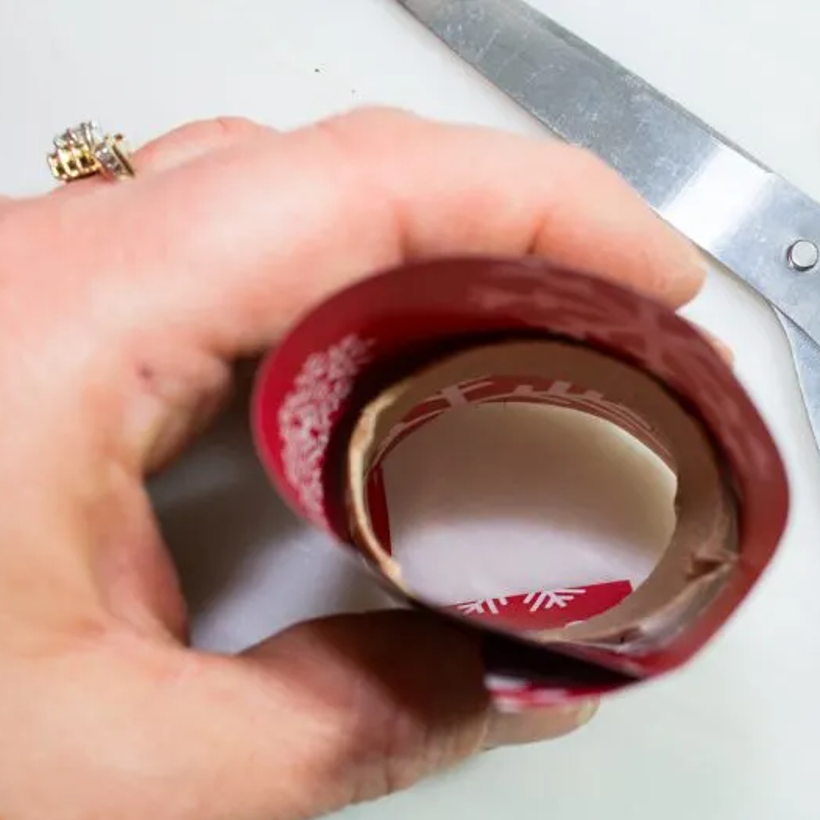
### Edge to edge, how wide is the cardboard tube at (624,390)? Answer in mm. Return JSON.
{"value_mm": 41}

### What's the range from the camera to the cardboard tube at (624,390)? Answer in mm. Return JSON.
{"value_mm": 201}

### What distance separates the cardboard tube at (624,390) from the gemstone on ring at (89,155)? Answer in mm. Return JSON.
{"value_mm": 71}

